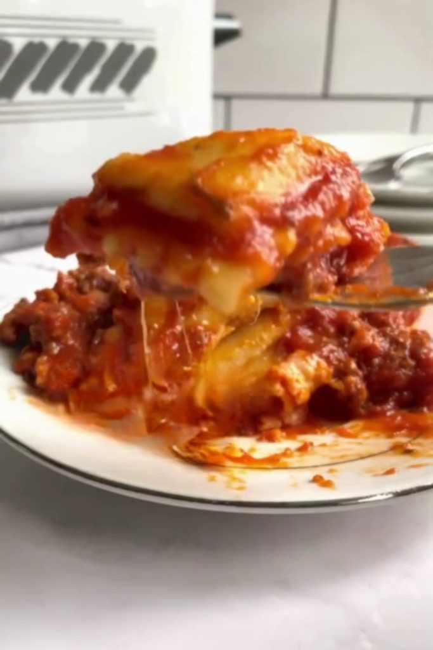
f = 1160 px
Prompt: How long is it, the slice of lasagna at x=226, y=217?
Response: Approx. 9.5 centimeters.

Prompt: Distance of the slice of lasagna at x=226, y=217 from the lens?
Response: Approx. 32.4 centimeters.

